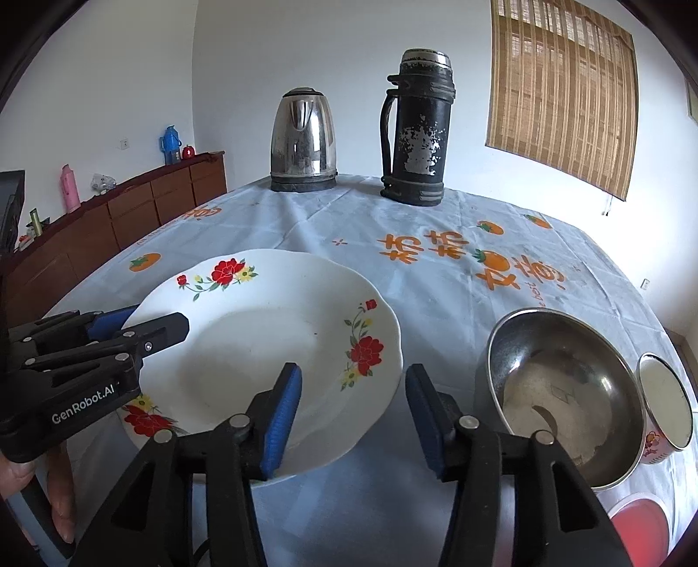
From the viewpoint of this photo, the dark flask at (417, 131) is 41.4 centimeters away.
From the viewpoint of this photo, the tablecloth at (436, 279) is 28.3 centimeters away.
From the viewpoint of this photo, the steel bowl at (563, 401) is 13.1 centimeters away.
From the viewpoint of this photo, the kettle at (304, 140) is 50.0 centimeters away.
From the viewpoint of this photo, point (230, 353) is 16.7 centimeters away.
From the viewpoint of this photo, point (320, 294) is 19.1 centimeters away.
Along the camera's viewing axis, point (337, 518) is 10.4 centimeters out.
